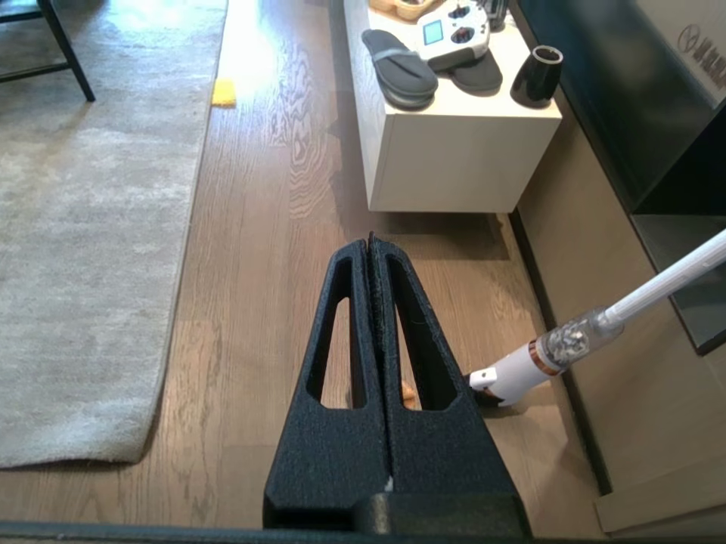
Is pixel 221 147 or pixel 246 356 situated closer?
pixel 246 356

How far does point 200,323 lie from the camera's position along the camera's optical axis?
3.644 ft

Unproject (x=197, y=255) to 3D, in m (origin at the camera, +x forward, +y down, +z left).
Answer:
(1.218, -0.041, 0.433)

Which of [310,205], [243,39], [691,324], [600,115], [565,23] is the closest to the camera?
[691,324]

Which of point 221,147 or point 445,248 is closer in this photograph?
point 445,248

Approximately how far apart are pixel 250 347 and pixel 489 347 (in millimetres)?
565

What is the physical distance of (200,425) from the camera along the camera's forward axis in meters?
0.97

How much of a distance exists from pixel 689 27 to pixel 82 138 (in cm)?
150.8

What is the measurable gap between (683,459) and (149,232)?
4.090 ft

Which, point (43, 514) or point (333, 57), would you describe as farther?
point (333, 57)

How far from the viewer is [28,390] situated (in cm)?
95.7

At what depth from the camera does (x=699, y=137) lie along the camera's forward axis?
2.669 feet

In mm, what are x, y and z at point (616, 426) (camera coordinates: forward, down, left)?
(995, 309, -503)

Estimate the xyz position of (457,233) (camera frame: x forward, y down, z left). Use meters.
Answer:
(1.382, -0.106, -0.259)

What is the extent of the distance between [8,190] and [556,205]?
1443 millimetres

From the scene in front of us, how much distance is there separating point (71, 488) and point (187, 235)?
644mm

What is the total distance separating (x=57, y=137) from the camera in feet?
4.57

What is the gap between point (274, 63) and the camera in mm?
1762

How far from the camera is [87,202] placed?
1267 mm

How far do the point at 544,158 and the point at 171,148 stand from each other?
1.06m

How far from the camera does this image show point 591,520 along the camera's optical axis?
980 mm

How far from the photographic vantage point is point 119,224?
123.7 centimetres

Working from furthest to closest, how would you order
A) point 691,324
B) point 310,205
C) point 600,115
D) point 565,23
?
point 310,205
point 565,23
point 600,115
point 691,324
